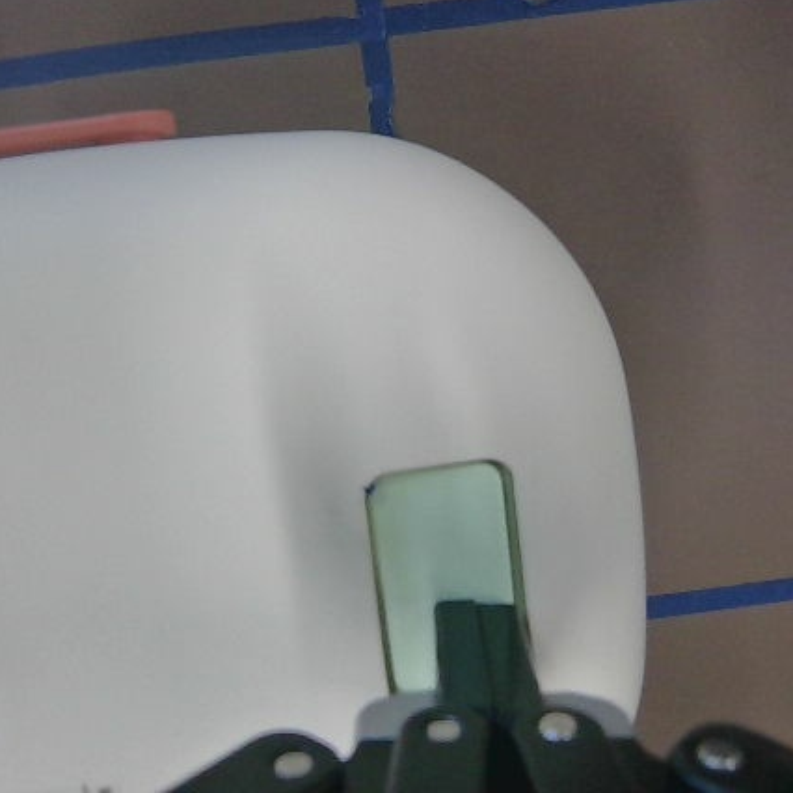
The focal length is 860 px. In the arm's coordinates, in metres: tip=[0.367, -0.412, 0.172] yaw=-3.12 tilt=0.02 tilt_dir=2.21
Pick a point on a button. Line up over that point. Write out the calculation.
Button: pixel (442, 540)
Going straight down, the gripper lands at: (437, 444)
Error right in the picture ≈ -0.006 m
Error up in the picture ≈ 0.026 m (as if seen from straight overhead; perspective puts the point's pixel below the landing spot)
Picture right, in the arm's axes = (cos(yaw), sin(yaw)) = (cos(-3.12), sin(-3.12)) = (-1.000, -0.022)
Picture up, in the arm's axes = (-sin(yaw), cos(yaw)) = (0.022, -1.000)
Move = error right × picture right + error up × picture up = -0.006 × (-1.000, -0.022) + 0.026 × (0.022, -1.000) = (0.007, -0.026) m
Goal = tip + move = (0.367, -0.412) + (0.007, -0.026) = (0.374, -0.438) m
Length of the move = √(0.007² + (-0.026)²) = 0.027 m
Lined up before the move (within 0.02 m)? 0.027 ≥ 0.02, so no
